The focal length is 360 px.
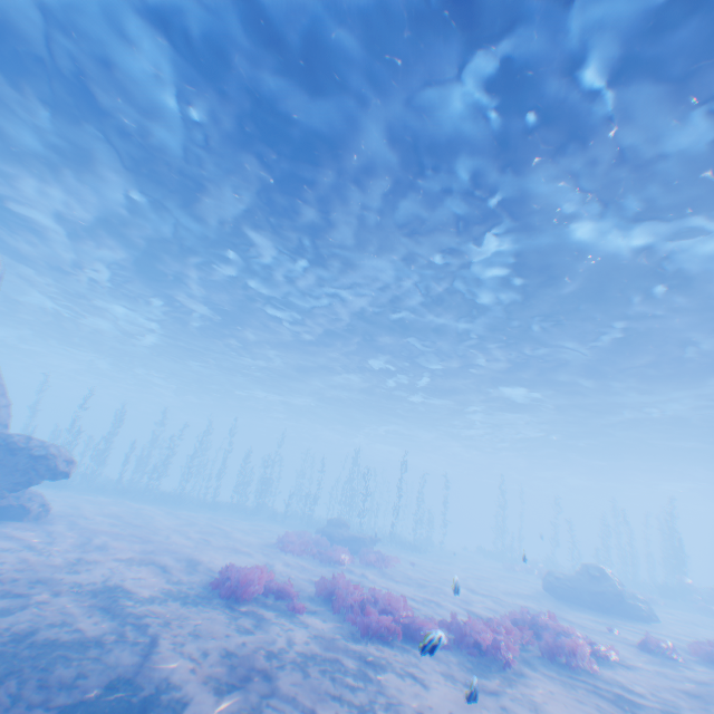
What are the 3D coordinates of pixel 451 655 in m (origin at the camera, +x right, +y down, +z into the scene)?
(2.29, 7.24, 8.66)

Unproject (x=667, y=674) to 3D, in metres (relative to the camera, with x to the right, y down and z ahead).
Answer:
(8.78, 8.97, 10.09)

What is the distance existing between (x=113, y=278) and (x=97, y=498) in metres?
15.0

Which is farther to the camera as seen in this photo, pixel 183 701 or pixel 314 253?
pixel 314 253

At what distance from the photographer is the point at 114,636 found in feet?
21.6

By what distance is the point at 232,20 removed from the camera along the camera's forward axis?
8.30 m

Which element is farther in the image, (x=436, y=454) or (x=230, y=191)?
(x=436, y=454)

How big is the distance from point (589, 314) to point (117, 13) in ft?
63.1

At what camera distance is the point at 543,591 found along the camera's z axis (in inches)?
840

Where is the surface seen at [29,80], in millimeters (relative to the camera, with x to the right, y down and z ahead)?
(-9745, -8218, 10625)

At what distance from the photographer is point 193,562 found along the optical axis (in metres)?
12.6

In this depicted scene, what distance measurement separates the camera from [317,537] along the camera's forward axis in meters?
21.8

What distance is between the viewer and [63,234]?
715 inches

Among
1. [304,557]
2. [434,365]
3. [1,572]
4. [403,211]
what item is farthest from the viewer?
[434,365]

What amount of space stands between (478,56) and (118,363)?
46.1 m

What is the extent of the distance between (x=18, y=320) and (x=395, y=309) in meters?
36.5

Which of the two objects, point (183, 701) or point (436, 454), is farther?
point (436, 454)

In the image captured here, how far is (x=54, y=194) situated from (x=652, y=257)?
23.8 m

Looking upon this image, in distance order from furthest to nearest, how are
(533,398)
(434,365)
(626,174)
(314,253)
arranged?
(533,398) > (434,365) > (314,253) > (626,174)

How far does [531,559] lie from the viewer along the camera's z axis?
37094 millimetres

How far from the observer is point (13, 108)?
458 inches

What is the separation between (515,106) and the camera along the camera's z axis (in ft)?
29.2

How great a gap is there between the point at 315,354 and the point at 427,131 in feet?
63.3
